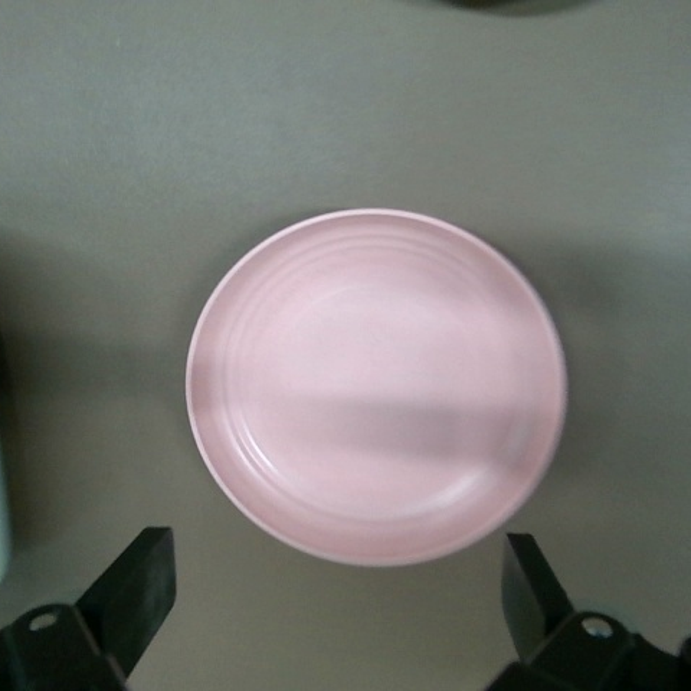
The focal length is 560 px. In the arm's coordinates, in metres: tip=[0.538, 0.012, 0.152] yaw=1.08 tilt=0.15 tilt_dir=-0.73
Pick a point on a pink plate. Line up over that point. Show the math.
Pink plate: at (377, 367)
Spot straight below the gripper: (366, 396)
Offset right in the image ≈ 0.007 m
Offset up in the image ≈ 0.017 m
Image right, in the arm's axes = (cos(yaw), sin(yaw)) = (cos(1.08), sin(1.08)) = (0.471, 0.882)
Image up, in the arm's axes = (-sin(yaw), cos(yaw)) = (-0.882, 0.471)
Move = offset right × image right + offset up × image up = 0.007 × (0.471, 0.882) + 0.017 × (-0.882, 0.471) = (-0.012, 0.014) m
Target = tip + move = (0.538, 0.012) + (-0.012, 0.014) = (0.526, 0.026) m
Distance to move = √((-0.012)² + 0.014²) = 0.018 m
Lined up before the move (within 0.02 m)? 0.018 < 0.02, so yes
